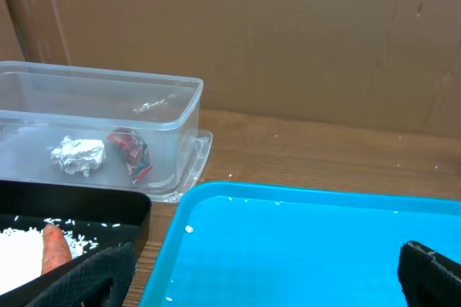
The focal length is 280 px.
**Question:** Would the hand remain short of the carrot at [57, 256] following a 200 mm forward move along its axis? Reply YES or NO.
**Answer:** NO

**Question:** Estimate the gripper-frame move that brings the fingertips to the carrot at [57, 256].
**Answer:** left by 7.1 in, then down by 4.4 in, then forward by 4.1 in

